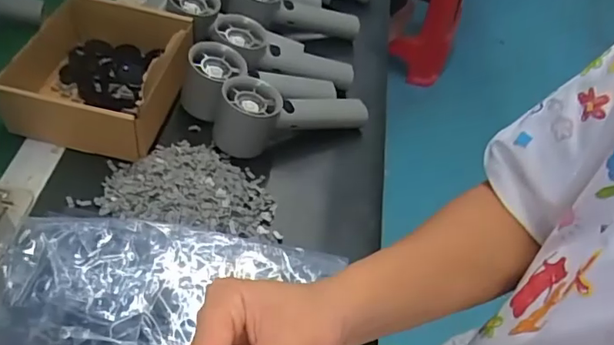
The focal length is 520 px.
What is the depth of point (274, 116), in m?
0.477
